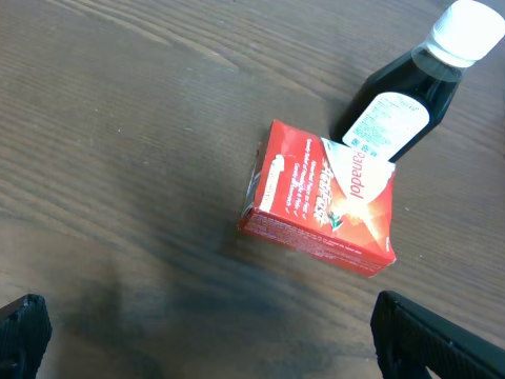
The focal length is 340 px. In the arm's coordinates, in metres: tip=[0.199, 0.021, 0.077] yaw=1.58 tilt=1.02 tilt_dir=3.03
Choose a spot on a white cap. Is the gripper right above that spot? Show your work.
White cap: pixel (469, 27)
Going straight down, the gripper lands at: (164, 350)
Gap right in the picture ≈ 0.136 m
Gap up in the picture ≈ 0.141 m
Picture right, in the arm's axes = (cos(yaw), sin(yaw)) = (cos(1.58), sin(1.58)) = (-0.009, 1.000)
Picture up, in the arm's axes = (-sin(yaw), cos(yaw)) = (-1.000, -0.009)
Move = gap right * picture right + gap up * picture up = 0.136 * (-0.009, 1.000) + 0.141 * (-1.000, -0.009) = (-0.142, 0.135) m
Target = tip + move = (0.199, 0.021) + (-0.142, 0.135) = (0.057, 0.156) m
Distance to move = sqrt((-0.142)^2 + 0.135^2) = 0.196 m
Lined up (within 0.02 m)? 0.196 >= 0.02, so no
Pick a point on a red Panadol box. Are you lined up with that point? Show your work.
Red Panadol box: pixel (318, 208)
Going straight down, the gripper lands at: (164, 350)
Gap right in the picture ≈ 0.080 m
Gap up in the picture ≈ 0.071 m
Picture right, in the arm's axes = (cos(yaw), sin(yaw)) = (cos(1.58), sin(1.58)) = (-0.009, 1.000)
Picture up, in the arm's axes = (-sin(yaw), cos(yaw)) = (-1.000, -0.009)
Move = gap right * picture right + gap up * picture up = 0.080 * (-0.009, 1.000) + 0.071 * (-1.000, -0.009) = (-0.072, 0.079) m
Target = tip + move = (0.199, 0.021) + (-0.072, 0.079) = (0.127, 0.100) m
Distance to move = sqrt((-0.072)^2 + 0.079^2) = 0.107 m
Lined up (within 0.02 m)? 0.107 >= 0.02, so no
